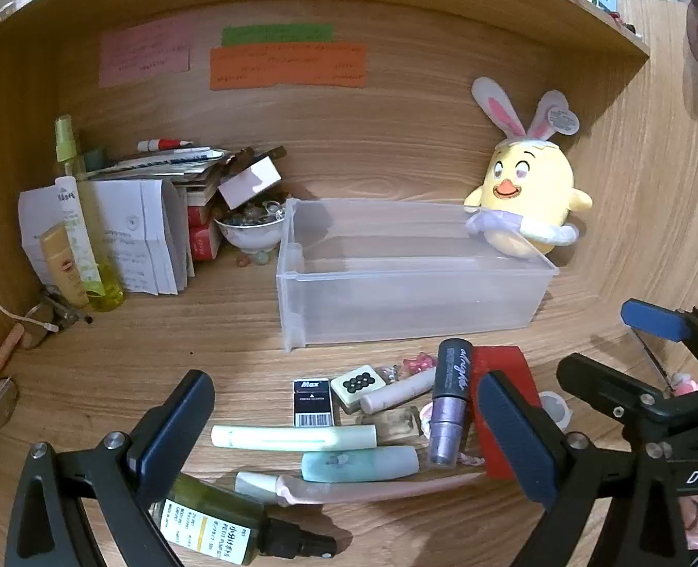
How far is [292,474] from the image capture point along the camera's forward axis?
0.575 feet

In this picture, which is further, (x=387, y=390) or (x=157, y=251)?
(x=157, y=251)

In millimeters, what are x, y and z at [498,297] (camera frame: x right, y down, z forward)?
(137, 13, 268)

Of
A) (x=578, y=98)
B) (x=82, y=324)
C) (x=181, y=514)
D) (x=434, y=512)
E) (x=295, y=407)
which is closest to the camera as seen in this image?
(x=181, y=514)

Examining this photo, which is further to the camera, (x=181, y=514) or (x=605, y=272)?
(x=605, y=272)

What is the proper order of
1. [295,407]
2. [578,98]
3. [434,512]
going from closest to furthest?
[434,512] → [295,407] → [578,98]

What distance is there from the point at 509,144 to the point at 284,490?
1.545ft

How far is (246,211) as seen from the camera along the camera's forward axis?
360 mm

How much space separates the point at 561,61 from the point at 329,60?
38.1 cm

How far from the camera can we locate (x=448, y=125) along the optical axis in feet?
1.402

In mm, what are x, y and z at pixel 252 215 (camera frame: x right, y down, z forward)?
(-114, -81, 357)

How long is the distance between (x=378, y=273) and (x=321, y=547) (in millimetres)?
188

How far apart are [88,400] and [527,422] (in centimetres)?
30.4

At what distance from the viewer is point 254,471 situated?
17.4cm

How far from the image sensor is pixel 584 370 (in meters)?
0.107

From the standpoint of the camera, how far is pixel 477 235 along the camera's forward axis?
1.344 feet

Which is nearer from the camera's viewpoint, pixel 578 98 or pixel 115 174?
pixel 115 174

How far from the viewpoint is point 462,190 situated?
19.38 inches

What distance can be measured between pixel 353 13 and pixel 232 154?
0.256 metres

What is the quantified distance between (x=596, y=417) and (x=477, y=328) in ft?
0.499

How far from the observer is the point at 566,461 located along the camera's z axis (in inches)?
2.17

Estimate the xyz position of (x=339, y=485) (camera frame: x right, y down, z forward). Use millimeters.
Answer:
(-5, 119, 161)

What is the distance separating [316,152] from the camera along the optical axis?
16.57 inches
